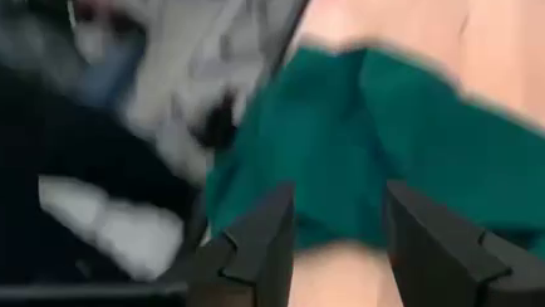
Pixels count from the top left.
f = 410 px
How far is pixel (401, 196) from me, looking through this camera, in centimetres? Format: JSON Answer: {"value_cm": 9.3}
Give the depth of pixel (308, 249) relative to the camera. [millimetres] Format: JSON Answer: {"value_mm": 332}
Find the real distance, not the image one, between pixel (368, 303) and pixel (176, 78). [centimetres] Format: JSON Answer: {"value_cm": 254.3}
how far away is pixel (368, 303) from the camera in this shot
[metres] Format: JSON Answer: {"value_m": 0.279}
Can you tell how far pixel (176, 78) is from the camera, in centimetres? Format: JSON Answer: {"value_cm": 266.0}
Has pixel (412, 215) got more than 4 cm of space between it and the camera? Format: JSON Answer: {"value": true}
